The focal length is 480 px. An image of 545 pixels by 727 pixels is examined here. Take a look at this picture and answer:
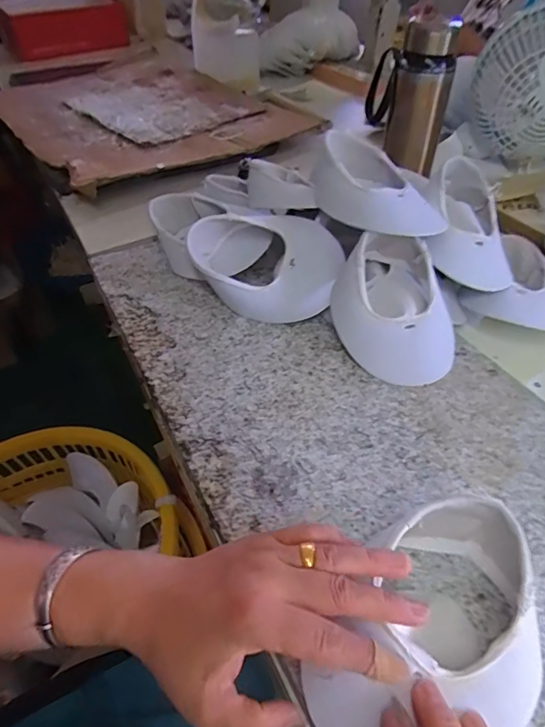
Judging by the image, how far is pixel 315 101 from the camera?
1.090 meters

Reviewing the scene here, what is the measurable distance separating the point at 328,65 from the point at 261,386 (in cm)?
115.0

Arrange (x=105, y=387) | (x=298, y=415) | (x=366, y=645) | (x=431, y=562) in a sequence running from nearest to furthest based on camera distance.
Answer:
1. (x=366, y=645)
2. (x=431, y=562)
3. (x=298, y=415)
4. (x=105, y=387)

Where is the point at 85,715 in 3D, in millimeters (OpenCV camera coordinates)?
(-156, 295, 401)

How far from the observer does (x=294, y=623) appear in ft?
0.789

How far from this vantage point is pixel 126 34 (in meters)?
1.504

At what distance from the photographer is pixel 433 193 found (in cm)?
53.2

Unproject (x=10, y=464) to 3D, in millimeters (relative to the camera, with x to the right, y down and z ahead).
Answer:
(-446, 173, 826)

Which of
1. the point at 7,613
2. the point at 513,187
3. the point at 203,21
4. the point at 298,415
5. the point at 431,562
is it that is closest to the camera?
the point at 7,613

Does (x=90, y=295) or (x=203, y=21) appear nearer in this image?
(x=203, y=21)

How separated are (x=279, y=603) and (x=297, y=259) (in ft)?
1.134

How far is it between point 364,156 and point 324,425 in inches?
11.82

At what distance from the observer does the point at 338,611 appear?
255mm

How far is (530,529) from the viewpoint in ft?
1.099

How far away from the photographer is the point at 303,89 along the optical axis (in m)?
1.076

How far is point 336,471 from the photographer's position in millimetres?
372

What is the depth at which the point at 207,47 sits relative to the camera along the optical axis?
109.8cm

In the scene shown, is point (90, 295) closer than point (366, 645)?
No

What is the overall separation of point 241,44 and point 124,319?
91.6 centimetres

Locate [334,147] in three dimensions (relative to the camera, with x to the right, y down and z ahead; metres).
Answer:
(0.066, -0.229, 0.515)

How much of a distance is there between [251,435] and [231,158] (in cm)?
55.4

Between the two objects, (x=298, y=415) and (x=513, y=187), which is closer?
(x=298, y=415)

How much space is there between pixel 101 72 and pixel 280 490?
1.154 meters
